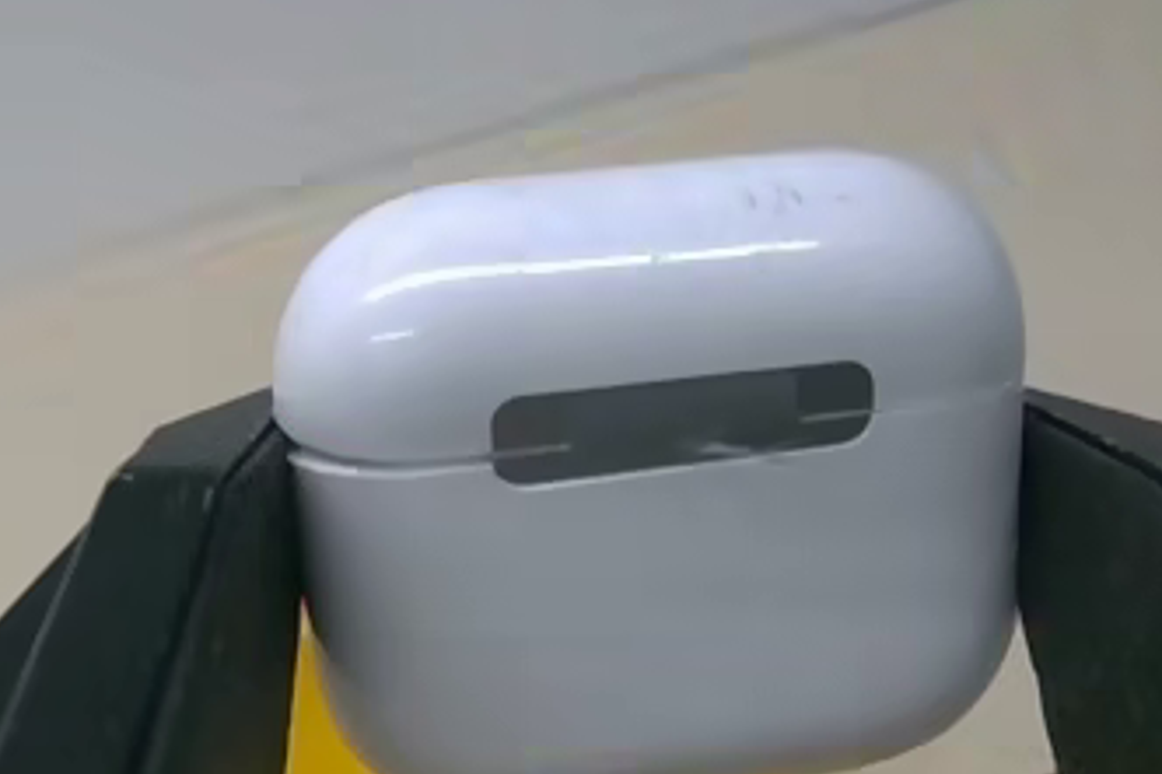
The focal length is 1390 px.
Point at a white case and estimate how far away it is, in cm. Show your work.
Position in the image: (607, 579)
Endpoints: (305, 517), (1016, 448)
Apparent size = √((1016 - 305)² + (517 - 448)²) = 714 px
True size ≈ 4.7 cm
Distance from the camera = focal length · true size / apparent size = 1390 · 4.7 / 714 = 9.1 cm
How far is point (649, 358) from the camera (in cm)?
8.6
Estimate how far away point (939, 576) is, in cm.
9.1
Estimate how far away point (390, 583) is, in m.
0.09
